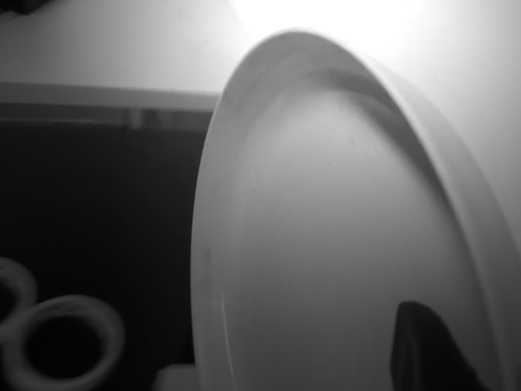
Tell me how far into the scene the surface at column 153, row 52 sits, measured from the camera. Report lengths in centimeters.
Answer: It's roughly 75.5 centimeters from the lens.
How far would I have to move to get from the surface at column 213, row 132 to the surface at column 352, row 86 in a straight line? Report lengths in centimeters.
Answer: Roughly 8.4 centimeters.
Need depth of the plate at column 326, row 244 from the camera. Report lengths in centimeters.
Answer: Approximately 21.3 centimeters.
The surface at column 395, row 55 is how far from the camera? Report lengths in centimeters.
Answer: Looks like 62.1 centimeters.
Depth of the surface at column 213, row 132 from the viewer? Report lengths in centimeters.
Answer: 25.1 centimeters.
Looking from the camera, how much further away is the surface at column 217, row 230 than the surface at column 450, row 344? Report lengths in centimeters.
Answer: My estimate is 18.1 centimeters.
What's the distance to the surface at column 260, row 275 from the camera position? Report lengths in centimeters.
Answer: Somewhere near 25.7 centimeters.
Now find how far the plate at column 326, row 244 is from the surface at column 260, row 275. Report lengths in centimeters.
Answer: Roughly 5.6 centimeters in a straight line.
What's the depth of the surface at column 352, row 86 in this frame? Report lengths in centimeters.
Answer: 19.1 centimeters from the camera.
